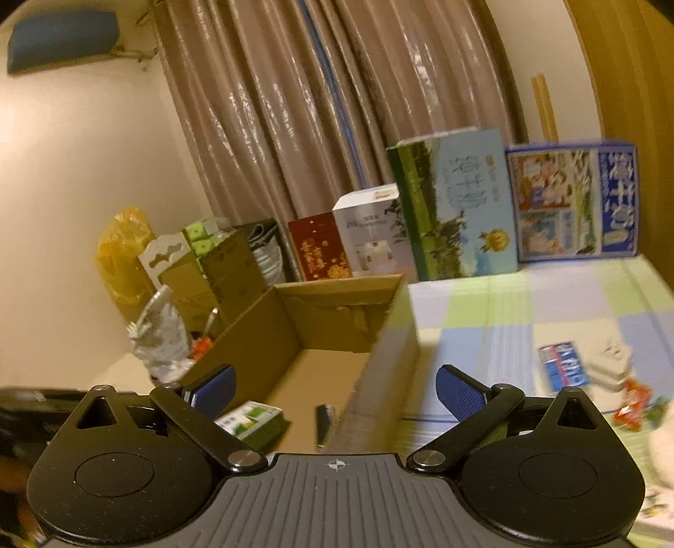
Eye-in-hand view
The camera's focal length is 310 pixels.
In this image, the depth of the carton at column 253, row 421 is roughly 356mm.
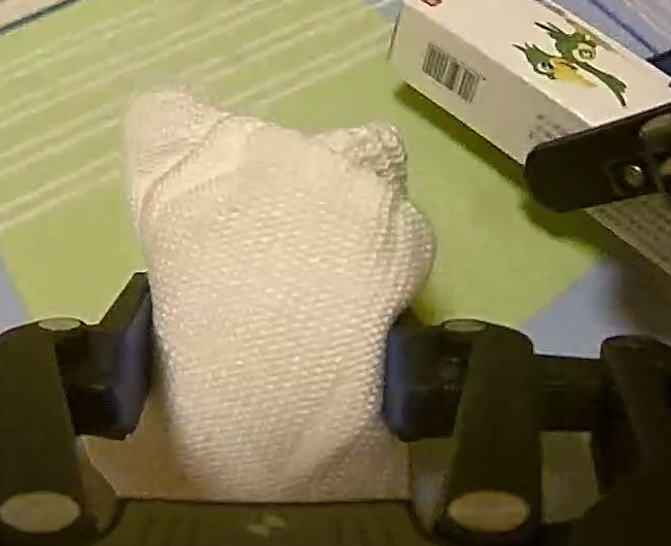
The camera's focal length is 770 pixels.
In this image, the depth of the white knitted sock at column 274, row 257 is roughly 126mm.
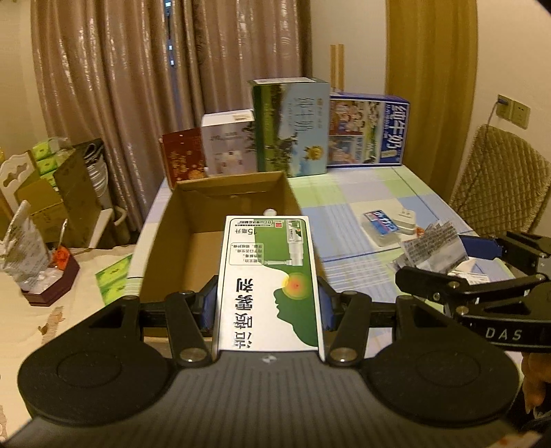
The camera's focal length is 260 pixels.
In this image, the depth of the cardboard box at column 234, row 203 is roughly 514mm.
